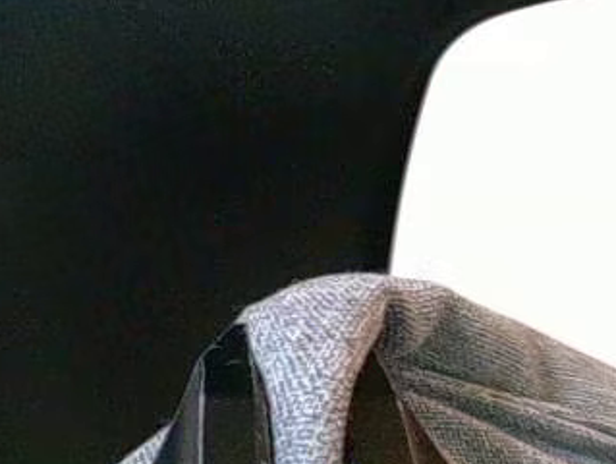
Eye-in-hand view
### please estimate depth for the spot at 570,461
12.7 cm.

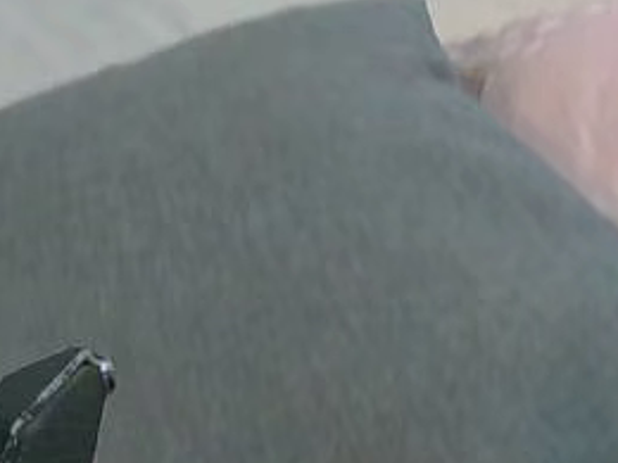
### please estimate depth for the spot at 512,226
27.4 cm.

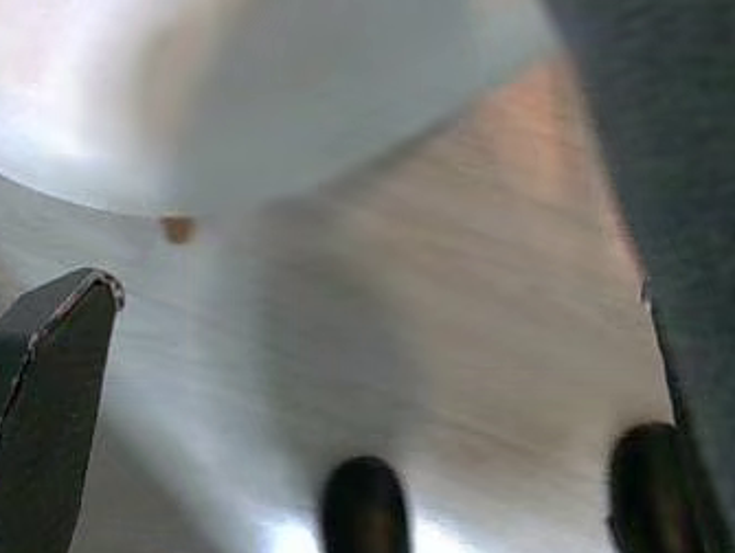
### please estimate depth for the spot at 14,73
26.2 cm.

